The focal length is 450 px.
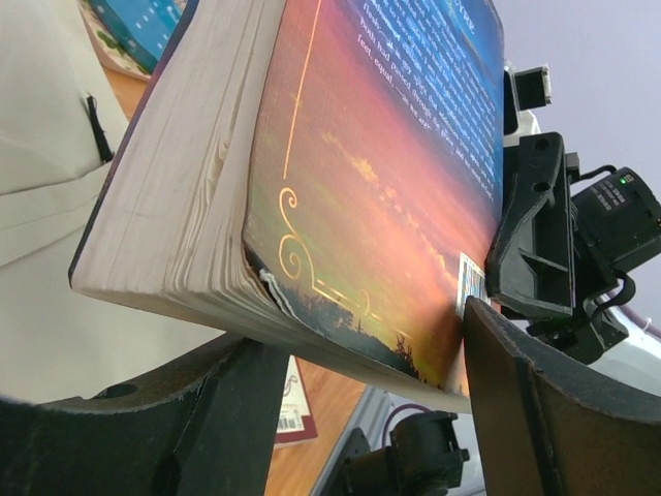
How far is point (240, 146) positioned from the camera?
0.086m

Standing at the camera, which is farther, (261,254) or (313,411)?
(313,411)

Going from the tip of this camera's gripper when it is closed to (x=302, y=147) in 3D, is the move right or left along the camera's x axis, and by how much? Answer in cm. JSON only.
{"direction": "left", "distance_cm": 2.1}

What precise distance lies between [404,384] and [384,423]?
674 millimetres

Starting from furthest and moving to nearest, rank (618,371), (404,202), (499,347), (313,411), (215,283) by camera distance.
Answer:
(313,411)
(618,371)
(404,202)
(499,347)
(215,283)

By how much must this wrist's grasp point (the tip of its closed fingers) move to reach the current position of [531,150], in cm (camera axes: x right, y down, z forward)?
(9.2, -7.1, 8.1)

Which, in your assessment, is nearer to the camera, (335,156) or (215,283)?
(215,283)

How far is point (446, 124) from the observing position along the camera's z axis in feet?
0.521

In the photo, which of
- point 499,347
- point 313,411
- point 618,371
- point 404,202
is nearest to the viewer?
point 499,347

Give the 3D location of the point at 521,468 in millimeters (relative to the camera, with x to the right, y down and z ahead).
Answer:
(37, 43, 83)

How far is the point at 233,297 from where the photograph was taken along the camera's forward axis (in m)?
0.080

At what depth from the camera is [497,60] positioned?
0.731 ft

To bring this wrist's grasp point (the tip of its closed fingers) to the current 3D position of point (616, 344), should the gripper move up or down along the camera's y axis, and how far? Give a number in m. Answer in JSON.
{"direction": "down", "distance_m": 0.058}

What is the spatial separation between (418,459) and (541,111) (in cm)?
57.9

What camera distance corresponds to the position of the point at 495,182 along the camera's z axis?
0.632ft

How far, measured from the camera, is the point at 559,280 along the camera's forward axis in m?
0.212

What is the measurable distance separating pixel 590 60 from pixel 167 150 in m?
0.801

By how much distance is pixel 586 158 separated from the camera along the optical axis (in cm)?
70.4

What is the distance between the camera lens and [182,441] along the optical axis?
6.8cm

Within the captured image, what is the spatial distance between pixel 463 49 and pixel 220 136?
0.456ft

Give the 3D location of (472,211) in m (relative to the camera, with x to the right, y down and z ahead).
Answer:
(0.054, -0.014, 0.166)

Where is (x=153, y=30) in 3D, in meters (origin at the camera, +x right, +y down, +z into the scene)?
(-0.227, -0.281, 0.603)

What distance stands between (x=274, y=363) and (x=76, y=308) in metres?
0.240

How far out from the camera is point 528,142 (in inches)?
9.18

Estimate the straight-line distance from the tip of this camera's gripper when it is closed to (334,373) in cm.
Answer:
54.1

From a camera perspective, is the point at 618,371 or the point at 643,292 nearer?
the point at 618,371

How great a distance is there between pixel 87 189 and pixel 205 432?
31.7 cm
